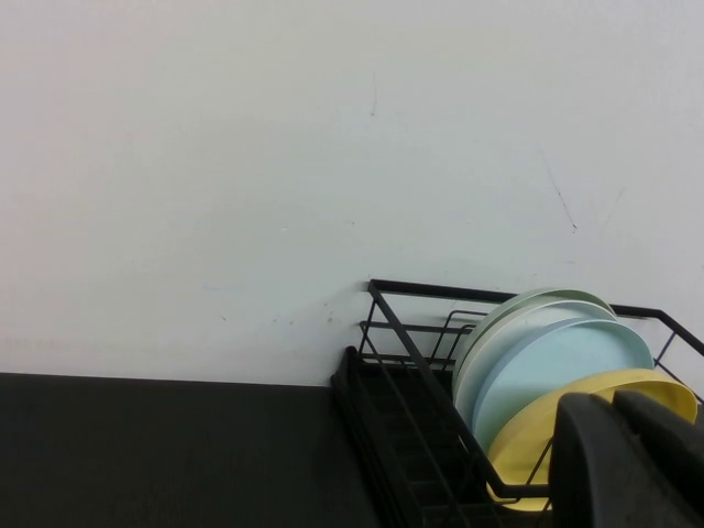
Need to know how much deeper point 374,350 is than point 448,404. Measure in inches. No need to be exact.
7 inches
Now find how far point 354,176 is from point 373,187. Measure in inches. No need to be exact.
1 inch
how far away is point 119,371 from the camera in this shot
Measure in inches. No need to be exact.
27 inches
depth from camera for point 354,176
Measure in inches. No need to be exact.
25 inches
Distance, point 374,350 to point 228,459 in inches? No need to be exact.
8 inches
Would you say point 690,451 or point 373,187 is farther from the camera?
point 373,187
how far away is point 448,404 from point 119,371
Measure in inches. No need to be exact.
13 inches
